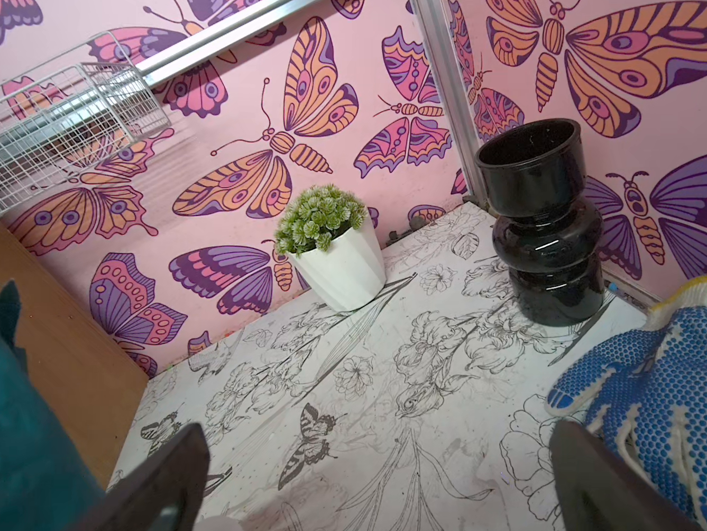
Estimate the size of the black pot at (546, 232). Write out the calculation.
Physical size ≈ 19.7 cm
Edge pixels: (522, 126), (569, 324)
Size in the image = √((569 − 522)² + (324 − 126)²) = 204 px
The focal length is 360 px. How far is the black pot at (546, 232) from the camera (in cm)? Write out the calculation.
Distance from the camera = focal length × physical size / size in the image = 360 × 19.7 / 204 = 34.8 cm
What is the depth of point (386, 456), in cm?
34.3
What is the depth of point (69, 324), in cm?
52.6
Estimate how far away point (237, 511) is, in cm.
36.0
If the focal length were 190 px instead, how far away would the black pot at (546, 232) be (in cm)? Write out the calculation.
Distance from the camera = focal length × physical size / size in the image = 190 × 19.7 / 204 = 18.3 cm
